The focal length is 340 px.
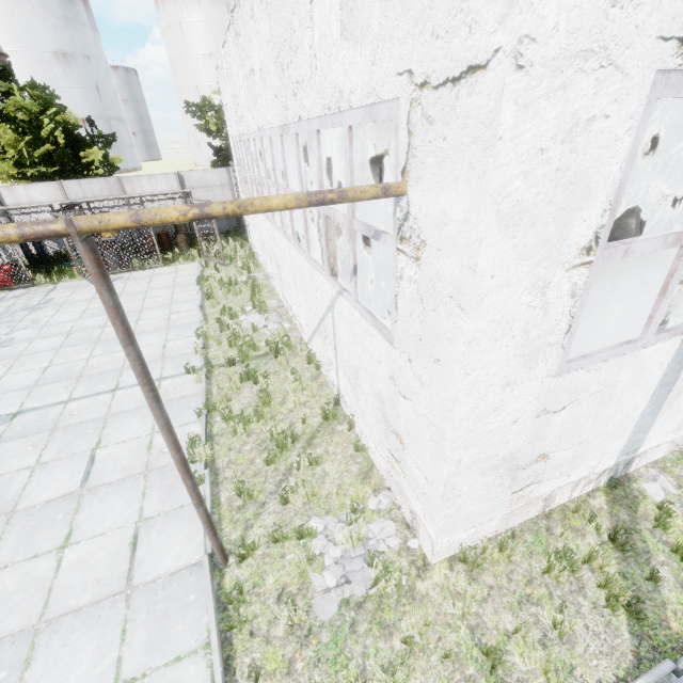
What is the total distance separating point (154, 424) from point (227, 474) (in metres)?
2.35

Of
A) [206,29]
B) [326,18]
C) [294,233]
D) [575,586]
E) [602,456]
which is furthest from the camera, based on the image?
[206,29]

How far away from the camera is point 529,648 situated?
12.4ft

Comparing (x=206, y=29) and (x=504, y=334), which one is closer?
(x=504, y=334)

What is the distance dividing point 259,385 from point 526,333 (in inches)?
248

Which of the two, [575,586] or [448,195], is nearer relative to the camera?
[448,195]

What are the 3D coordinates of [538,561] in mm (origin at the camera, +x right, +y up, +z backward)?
(2597, -2906, -4504)

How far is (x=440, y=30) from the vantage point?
228cm

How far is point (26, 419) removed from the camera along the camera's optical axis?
750 centimetres

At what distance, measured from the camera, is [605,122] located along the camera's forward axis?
226 centimetres

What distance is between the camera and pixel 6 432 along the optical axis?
718 centimetres

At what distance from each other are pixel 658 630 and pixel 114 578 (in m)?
6.64

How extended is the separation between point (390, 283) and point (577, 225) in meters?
10.4

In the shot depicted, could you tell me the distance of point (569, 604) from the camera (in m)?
4.09

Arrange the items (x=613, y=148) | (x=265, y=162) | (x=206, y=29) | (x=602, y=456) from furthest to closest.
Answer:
(x=206, y=29) > (x=265, y=162) > (x=602, y=456) > (x=613, y=148)

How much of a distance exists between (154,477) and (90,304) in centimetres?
1011

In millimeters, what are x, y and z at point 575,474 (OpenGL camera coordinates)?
(3317, -1881, -4836)

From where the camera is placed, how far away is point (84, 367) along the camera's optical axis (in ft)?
30.1

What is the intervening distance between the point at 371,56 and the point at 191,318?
10036mm

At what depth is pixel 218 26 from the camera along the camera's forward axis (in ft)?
254

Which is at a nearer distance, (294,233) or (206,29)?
(294,233)

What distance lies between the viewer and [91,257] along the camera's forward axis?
2486 mm

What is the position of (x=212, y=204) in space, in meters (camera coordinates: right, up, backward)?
(-0.99, 1.05, -2.62)
